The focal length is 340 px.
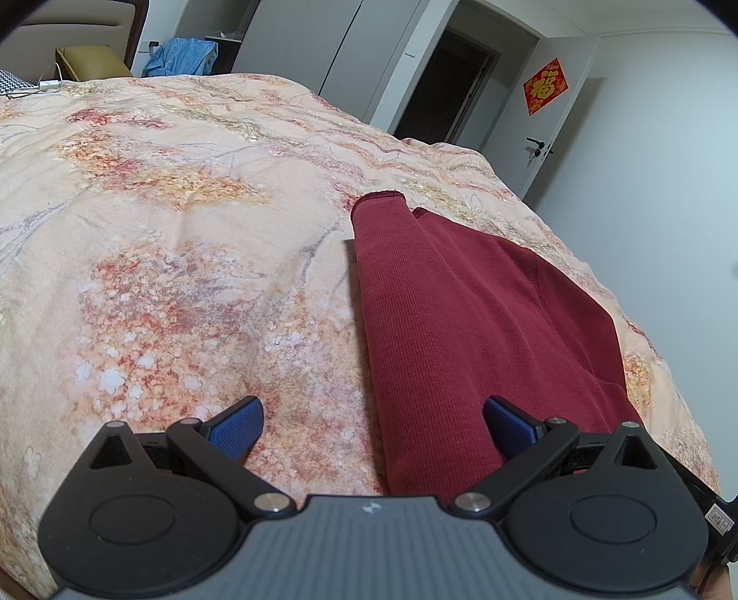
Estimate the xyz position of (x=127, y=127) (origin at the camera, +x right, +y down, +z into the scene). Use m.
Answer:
(-0.352, -0.272, 0.336)

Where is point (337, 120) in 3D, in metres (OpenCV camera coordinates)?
(-0.139, -0.744, 1.139)

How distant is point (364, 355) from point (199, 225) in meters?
0.158

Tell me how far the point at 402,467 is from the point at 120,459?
99 mm

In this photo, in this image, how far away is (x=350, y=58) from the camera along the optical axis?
7.180 feet

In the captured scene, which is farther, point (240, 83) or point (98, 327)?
point (240, 83)

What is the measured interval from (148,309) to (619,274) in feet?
6.654

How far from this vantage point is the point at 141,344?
133 mm

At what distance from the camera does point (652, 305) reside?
1.274 meters

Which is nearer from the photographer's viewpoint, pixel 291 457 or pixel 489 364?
pixel 291 457

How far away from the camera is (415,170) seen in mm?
739

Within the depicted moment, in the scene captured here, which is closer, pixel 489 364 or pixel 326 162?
pixel 489 364

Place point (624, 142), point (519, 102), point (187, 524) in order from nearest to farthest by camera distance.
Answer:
1. point (187, 524)
2. point (624, 142)
3. point (519, 102)

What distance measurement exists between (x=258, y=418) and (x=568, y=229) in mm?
2428

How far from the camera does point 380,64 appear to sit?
2.233 metres

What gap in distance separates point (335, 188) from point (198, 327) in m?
0.324

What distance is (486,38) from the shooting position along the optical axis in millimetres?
2639

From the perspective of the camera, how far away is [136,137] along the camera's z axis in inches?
12.54

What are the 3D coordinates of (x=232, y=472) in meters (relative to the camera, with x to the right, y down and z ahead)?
(-0.032, 0.035, 0.068)

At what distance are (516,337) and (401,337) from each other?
0.082m

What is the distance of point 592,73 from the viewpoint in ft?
6.076

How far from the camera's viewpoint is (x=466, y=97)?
3.526 m

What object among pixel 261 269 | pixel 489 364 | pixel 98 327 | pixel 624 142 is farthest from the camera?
pixel 624 142
